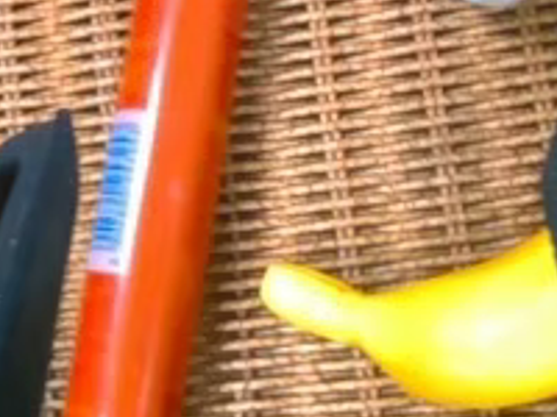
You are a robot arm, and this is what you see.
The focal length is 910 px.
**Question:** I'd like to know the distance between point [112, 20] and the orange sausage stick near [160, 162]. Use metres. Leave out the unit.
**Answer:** 0.055

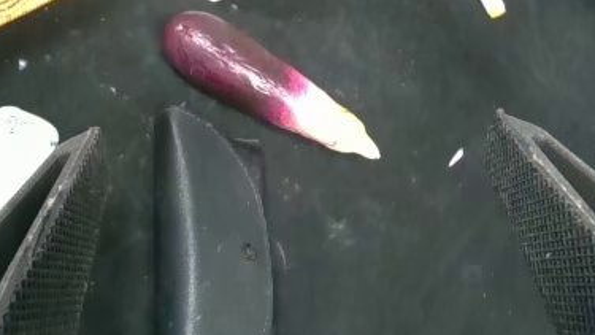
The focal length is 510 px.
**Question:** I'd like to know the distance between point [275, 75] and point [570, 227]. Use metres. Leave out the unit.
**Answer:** 0.258

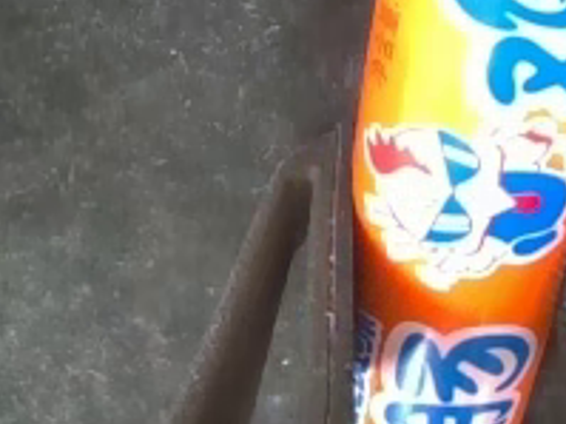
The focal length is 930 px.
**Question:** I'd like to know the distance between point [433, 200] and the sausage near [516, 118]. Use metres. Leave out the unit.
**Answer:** 0.013

